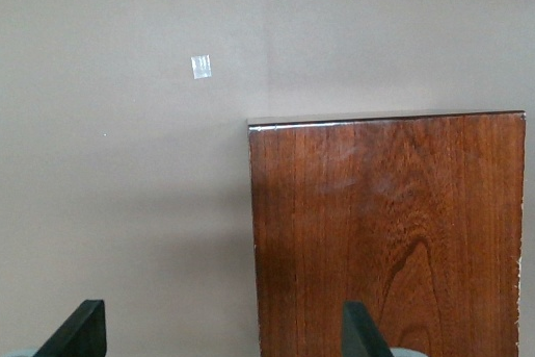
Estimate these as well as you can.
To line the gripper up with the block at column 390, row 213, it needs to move 14.1 centimetres to the right.
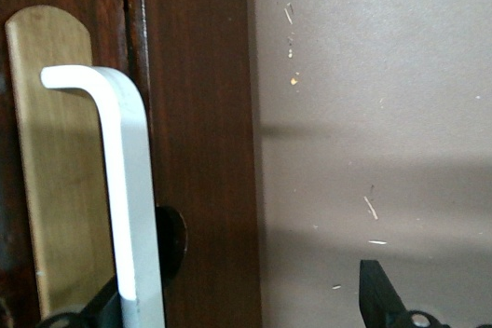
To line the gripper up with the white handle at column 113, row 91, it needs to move 4.3 centimetres to the left.
